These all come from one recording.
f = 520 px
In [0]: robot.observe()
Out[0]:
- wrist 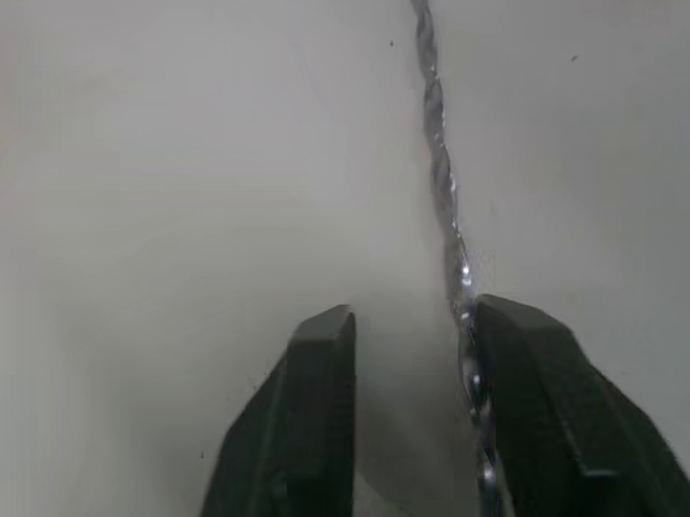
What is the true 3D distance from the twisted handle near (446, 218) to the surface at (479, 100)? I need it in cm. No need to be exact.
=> From the twisted handle near (446, 218) to the surface at (479, 100) it is 3 centimetres.
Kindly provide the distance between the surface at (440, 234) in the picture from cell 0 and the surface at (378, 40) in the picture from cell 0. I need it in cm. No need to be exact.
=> The Euclidean distance from the surface at (440, 234) in the picture from cell 0 to the surface at (378, 40) in the picture from cell 0 measures 5 centimetres.
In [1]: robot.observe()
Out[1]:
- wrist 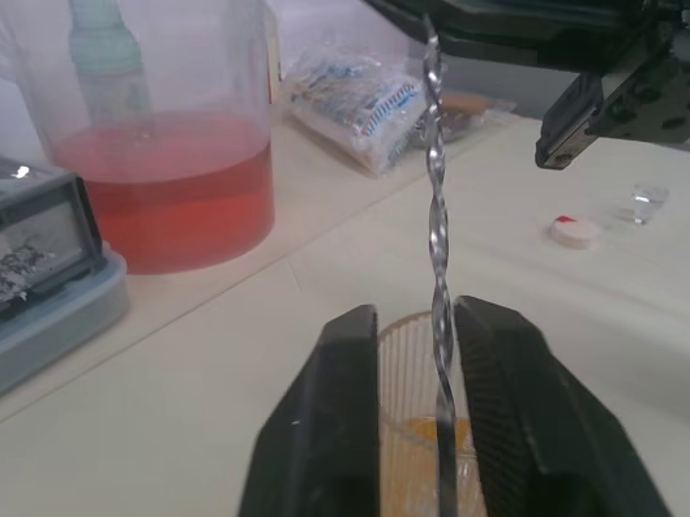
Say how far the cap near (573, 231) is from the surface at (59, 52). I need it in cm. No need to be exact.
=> A string stretched from the cap near (573, 231) to the surface at (59, 52) would measure 38 centimetres.
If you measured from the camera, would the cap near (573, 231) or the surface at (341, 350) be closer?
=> Of the two, the cap near (573, 231) and the surface at (341, 350), the one nearest the camera is the surface at (341, 350).
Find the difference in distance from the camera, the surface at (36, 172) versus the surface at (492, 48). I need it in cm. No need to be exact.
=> Behind the surface at (492, 48), at a greater camera distance, sits the surface at (36, 172), by 18 centimetres.
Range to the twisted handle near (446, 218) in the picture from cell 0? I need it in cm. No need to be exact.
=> Looking through the camera, the twisted handle near (446, 218) in the picture from cell 0 is about 10 centimetres away.
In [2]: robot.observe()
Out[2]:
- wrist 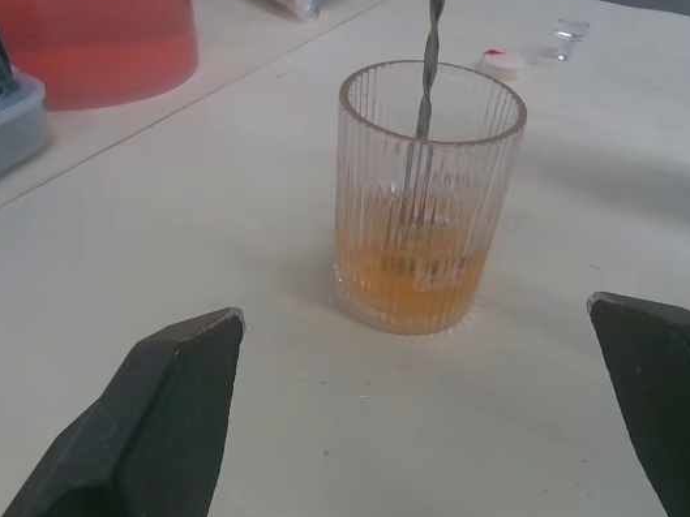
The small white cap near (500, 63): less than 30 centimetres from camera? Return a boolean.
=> false
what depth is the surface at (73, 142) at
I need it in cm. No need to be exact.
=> The z-distance from the camera to the surface at (73, 142) is 33 centimetres.
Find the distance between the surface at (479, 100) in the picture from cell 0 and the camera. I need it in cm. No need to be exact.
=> From the lens, the surface at (479, 100) in the picture from cell 0 is about 11 centimetres away.
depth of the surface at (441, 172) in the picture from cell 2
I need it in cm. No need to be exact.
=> The surface at (441, 172) in the picture from cell 2 is at a depth of 16 centimetres.
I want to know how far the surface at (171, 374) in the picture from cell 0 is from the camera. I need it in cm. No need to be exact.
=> In camera coordinates, the surface at (171, 374) in the picture from cell 0 has a depth of 10 centimetres.
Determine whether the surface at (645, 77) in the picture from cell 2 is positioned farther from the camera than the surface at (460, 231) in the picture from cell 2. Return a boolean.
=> true
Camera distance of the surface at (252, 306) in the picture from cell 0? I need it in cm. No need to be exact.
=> The camera sees the surface at (252, 306) in the picture from cell 0 at a depth of 10 centimetres.
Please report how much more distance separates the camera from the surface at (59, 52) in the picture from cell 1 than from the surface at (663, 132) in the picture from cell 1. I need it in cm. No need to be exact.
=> The depth of the surface at (59, 52) in the picture from cell 1 minus the depth of the surface at (663, 132) in the picture from cell 1 comes out to 16 centimetres.
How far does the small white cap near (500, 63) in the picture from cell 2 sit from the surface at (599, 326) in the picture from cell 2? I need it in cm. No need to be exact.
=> A string stretched from the surface at (599, 326) in the picture from cell 2 to the small white cap near (500, 63) in the picture from cell 2 would measure 38 centimetres.
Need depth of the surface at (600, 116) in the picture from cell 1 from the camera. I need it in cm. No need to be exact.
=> The camera sees the surface at (600, 116) in the picture from cell 1 at a depth of 14 centimetres.
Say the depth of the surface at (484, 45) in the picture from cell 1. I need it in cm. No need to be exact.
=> The camera is separated from the surface at (484, 45) in the picture from cell 1 by 13 centimetres.
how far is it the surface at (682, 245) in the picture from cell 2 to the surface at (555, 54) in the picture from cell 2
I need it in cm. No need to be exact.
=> Between the surface at (682, 245) in the picture from cell 2 and the surface at (555, 54) in the picture from cell 2, the distance is 27 centimetres.
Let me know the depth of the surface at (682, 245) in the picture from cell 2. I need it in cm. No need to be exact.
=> From where the picture was taken, the surface at (682, 245) in the picture from cell 2 is about 26 centimetres away.
